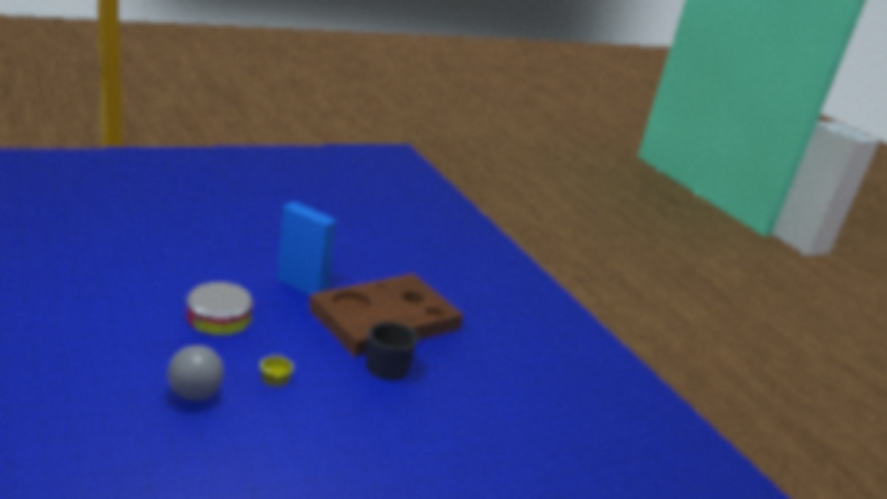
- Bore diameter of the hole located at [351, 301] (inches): 2.1
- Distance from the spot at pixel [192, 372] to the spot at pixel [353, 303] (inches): 12.0
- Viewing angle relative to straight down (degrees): 64
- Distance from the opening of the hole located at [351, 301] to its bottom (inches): 0.5
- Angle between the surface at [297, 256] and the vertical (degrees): 0
